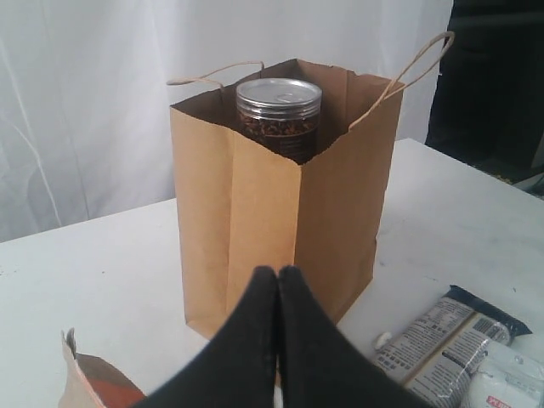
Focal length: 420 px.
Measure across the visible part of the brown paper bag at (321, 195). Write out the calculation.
Actual size ~ 30.4 cm
Edge pixels: (305, 62), (336, 320)
Size in the image = sqrt((336 - 305)**2 + (320 - 62)**2) = 260 px
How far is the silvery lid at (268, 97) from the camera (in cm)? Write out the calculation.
Actual size ~ 7.1 cm
Edge pixels: (236, 97), (320, 97)
Size in the image = 320 - 236 = 84 px
Depth = focal length * actual size / size in the image = 420 * 7.1 / 84 = 35.5 cm
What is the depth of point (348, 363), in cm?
7.1
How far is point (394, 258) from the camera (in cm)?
60.7
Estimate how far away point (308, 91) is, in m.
0.368
